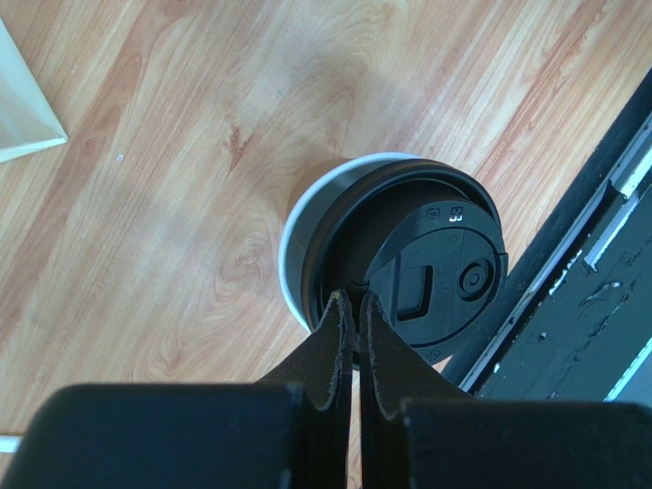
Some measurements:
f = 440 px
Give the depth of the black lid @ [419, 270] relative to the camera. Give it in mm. 159 mm
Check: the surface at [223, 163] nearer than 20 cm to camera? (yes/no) no
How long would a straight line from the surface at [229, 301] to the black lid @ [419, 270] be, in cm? 15.0 cm
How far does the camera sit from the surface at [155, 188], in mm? 246 mm
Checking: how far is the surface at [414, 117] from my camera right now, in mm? 261 mm
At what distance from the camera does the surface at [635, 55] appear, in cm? 27.6 cm
